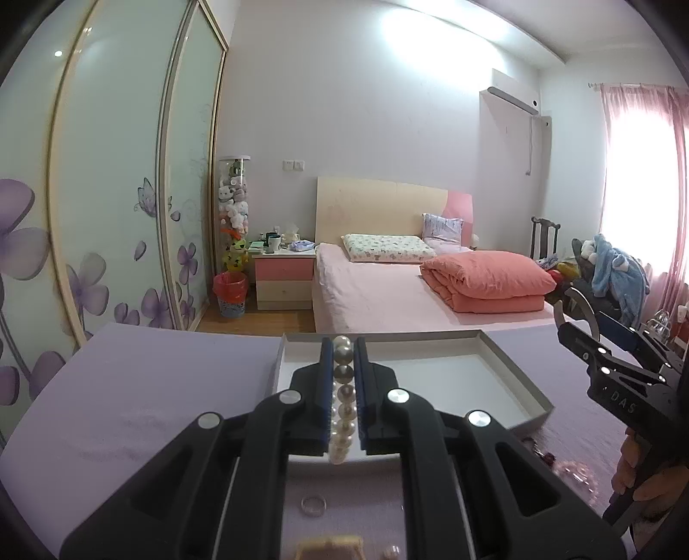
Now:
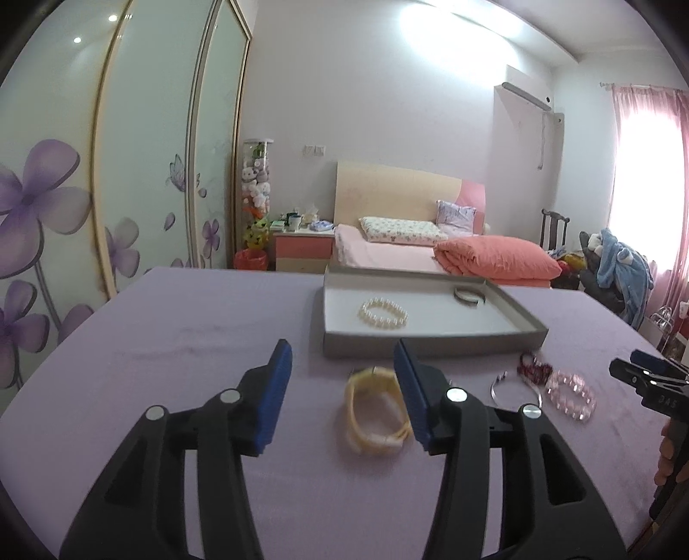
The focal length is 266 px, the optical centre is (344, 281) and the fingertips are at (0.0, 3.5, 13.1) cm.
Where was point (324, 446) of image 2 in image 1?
out of view
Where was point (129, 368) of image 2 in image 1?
[77, 466]
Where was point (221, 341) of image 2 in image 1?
[160, 443]
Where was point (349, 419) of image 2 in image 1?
out of view
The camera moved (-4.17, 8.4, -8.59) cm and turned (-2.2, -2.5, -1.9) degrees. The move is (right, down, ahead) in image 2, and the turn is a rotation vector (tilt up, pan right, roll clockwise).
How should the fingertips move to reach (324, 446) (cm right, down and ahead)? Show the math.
In image 1: out of view, so can't triangulate
Depth by eye ≈ 18.0 cm
Right of the camera ≈ -1.6 cm
Down from the camera ≈ 13.0 cm
Offset = (right, down, depth) − fingertips = (-1.6, 13.0, 18.0) − (0.0, 3.5, 13.1) = (-1.6, 9.5, 4.9) cm
Between the fingers? no
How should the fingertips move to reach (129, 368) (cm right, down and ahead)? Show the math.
In image 1: (77, 466)
Lens distortion: too large to triangulate
Depth by eye ≈ 21.1 cm
Right of the camera ≈ -24.0 cm
Down from the camera ≈ 9.7 cm
Offset = (right, down, depth) − fingertips = (-24.0, 9.7, 21.1) − (0.0, 3.5, 13.1) = (-24.0, 6.2, 8.0) cm
Between the fingers? no
